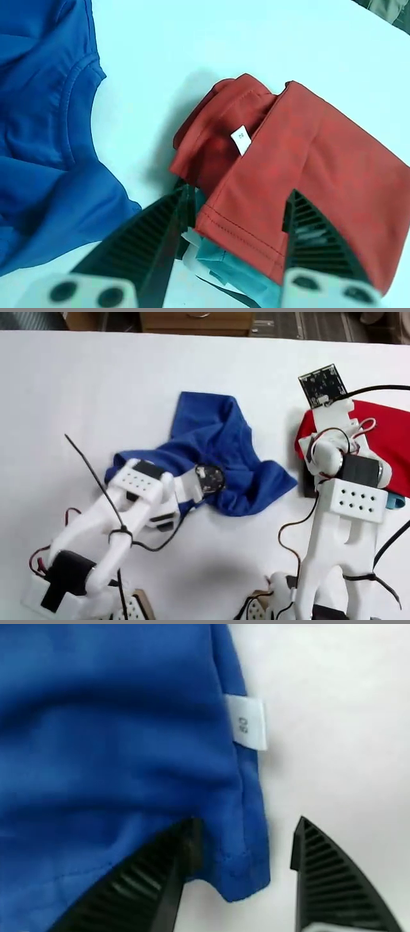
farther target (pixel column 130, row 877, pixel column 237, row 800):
pixel column 237, row 800
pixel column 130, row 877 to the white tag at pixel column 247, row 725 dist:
0.061 meters
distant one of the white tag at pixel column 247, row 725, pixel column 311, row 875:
the white tag at pixel column 247, row 725
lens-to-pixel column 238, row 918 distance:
0.156 meters
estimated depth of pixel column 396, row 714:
0.117 meters
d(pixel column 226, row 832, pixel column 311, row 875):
0.038 meters
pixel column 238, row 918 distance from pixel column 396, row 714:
0.104 meters
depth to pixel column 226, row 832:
0.129 meters
